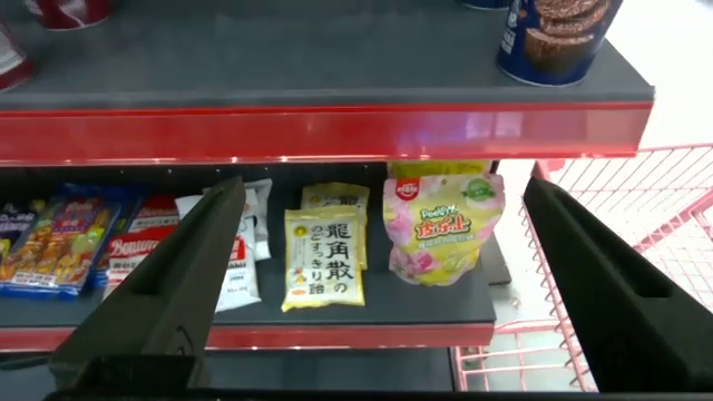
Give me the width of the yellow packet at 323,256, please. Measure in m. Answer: 0.13 metres or so.
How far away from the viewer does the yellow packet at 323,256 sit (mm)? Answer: I'd say 626 millimetres.
